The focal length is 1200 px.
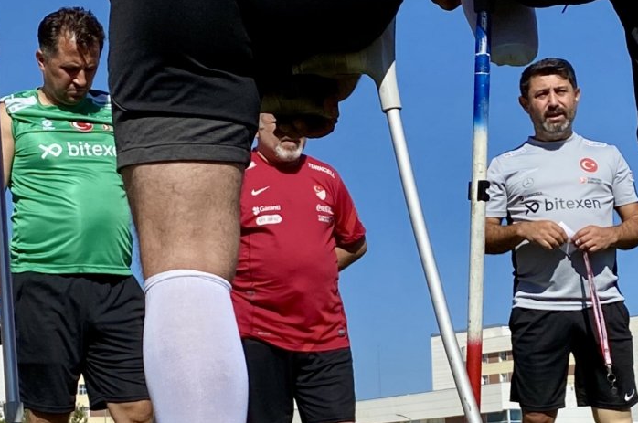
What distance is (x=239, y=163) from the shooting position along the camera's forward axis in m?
2.66

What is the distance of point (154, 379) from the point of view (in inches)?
101

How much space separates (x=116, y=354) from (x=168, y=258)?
3.89 meters

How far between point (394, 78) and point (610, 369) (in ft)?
12.5

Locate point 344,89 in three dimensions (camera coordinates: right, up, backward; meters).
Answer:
(0.07, 0.31, -3.07)

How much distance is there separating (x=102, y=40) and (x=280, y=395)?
2127 millimetres

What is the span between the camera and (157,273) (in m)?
2.59

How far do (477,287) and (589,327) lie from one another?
3.63 meters

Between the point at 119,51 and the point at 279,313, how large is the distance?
12.7 feet

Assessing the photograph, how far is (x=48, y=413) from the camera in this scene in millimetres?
6156

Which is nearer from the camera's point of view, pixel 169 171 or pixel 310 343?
pixel 169 171

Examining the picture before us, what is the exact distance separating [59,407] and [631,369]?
305 centimetres

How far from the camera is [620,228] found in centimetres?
662

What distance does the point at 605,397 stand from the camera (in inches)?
256

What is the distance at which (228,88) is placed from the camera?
105 inches

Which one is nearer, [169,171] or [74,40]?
[169,171]

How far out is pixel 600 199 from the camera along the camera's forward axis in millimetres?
6764

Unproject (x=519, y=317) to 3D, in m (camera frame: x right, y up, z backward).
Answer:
(1.12, -0.59, -6.61)

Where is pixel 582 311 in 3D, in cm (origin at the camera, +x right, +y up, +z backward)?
(146, -55, -653)

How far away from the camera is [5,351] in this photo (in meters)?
3.60
